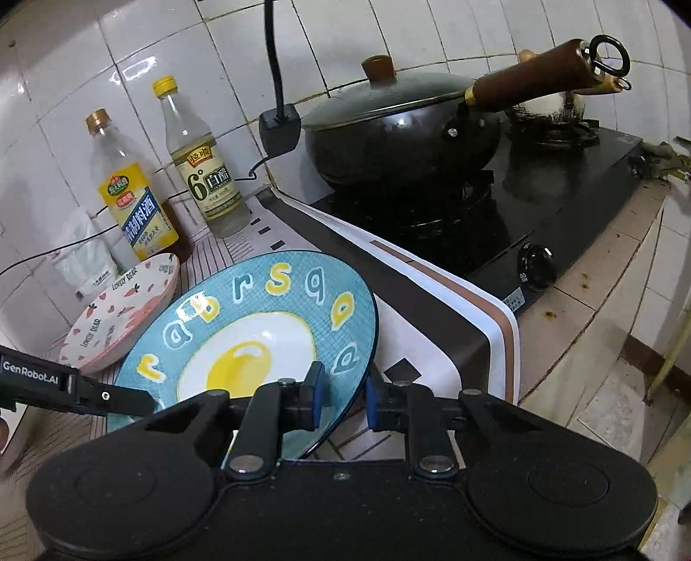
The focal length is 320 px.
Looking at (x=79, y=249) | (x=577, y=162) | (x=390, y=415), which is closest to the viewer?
(x=390, y=415)

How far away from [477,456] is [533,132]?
65.7cm

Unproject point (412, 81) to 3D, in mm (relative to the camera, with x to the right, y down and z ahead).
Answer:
(87, -263, 322)

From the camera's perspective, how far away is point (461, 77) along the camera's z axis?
31.0cm

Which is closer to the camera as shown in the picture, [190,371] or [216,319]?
[190,371]

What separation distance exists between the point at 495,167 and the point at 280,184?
359mm

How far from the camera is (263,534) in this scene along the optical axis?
0.039 m

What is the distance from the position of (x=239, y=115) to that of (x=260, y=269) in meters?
0.332

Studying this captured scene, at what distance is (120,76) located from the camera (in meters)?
0.308

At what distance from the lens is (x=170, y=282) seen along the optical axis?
303 mm

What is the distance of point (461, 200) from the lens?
36.6 cm

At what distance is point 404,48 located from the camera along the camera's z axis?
0.487 metres

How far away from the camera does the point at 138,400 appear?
0.161 meters

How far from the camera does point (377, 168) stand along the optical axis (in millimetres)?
317

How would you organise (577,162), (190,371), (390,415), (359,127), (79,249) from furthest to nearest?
(577,162)
(79,249)
(359,127)
(190,371)
(390,415)

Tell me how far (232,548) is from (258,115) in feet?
1.774

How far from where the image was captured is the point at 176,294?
1.118 feet

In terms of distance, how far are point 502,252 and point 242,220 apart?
0.336 m

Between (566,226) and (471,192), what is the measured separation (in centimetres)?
13.5

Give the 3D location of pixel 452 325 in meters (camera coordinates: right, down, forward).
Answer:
(0.066, 0.016, 0.181)

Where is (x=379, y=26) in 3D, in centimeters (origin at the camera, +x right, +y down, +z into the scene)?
(7.3, -51.4, 44.8)

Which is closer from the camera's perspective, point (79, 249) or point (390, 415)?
point (390, 415)

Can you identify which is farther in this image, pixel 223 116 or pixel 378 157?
pixel 223 116
